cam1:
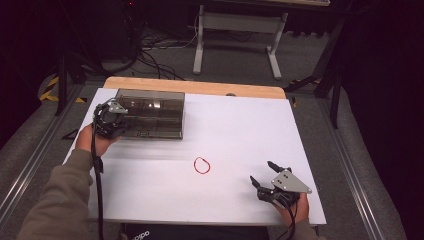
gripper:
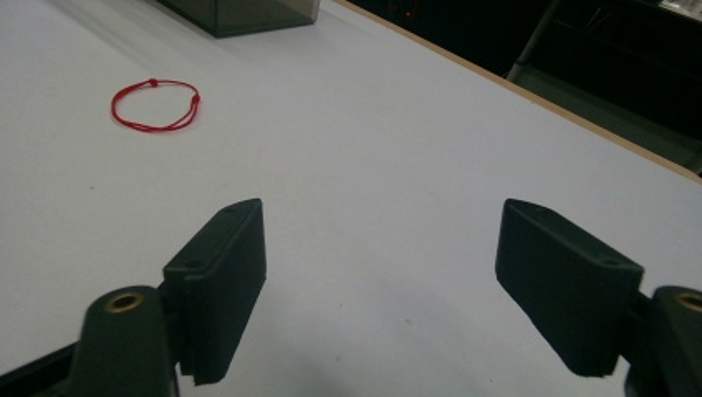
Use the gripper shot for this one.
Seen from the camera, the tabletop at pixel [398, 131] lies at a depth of 11 inches.
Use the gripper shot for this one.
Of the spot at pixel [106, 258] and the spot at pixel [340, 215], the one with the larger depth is the spot at pixel [340, 215].
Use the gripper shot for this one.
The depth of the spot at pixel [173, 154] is 8 inches.
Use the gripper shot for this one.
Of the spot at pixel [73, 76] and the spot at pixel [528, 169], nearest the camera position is the spot at pixel [73, 76].
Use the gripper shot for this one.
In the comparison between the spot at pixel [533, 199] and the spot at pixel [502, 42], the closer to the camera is the spot at pixel [533, 199].
